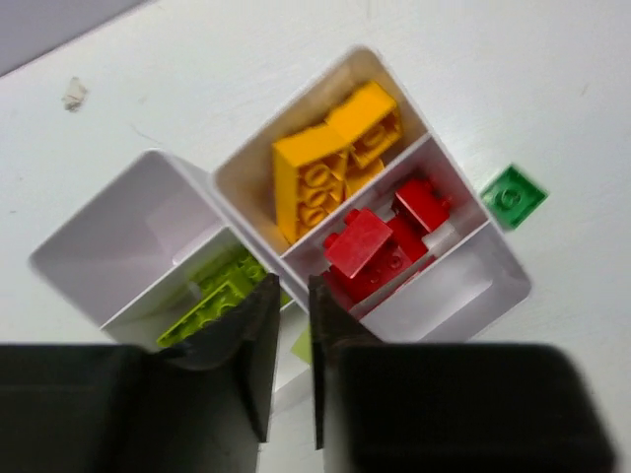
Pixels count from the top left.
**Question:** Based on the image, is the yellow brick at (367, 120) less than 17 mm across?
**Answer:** No.

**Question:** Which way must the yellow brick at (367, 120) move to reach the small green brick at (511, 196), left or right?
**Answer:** Right.

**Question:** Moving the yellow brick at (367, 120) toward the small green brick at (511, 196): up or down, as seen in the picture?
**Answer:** Down.

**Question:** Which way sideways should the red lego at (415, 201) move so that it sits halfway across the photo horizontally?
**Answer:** Left.

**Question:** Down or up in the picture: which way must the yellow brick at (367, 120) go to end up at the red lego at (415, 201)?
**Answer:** Down.

